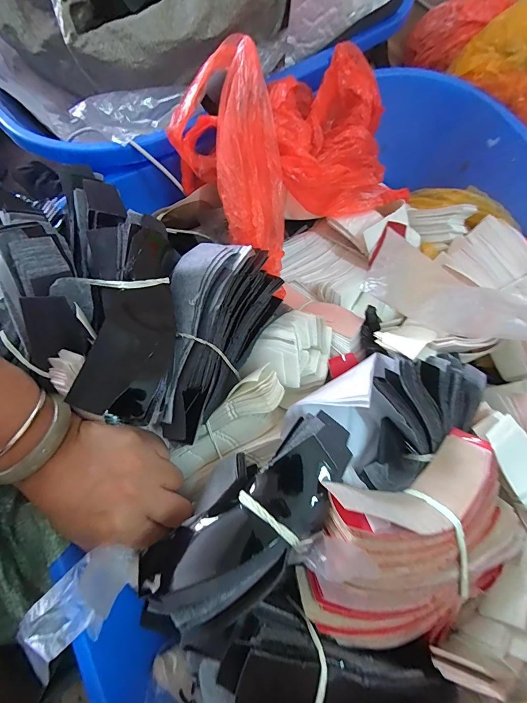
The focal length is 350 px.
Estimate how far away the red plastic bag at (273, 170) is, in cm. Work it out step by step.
Edges: (234, 33), (344, 218)
Actual span ≈ 19.2 cm
Span in pixels = √((344 - 234)² + (218 - 33)²) = 215 px
Depth = focal length · actual span / span in pixels = 350 · 19.2 / 215 = 31.3 cm
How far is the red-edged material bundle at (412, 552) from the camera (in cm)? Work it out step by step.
Edges: (441, 445), (440, 635)
Actual span ≈ 12.7 cm
Span in pixels = √((441 - 440)² + (635 - 445)²) = 190 px
Depth = focal length · actual span / span in pixels = 350 · 12.7 / 190 = 23.4 cm
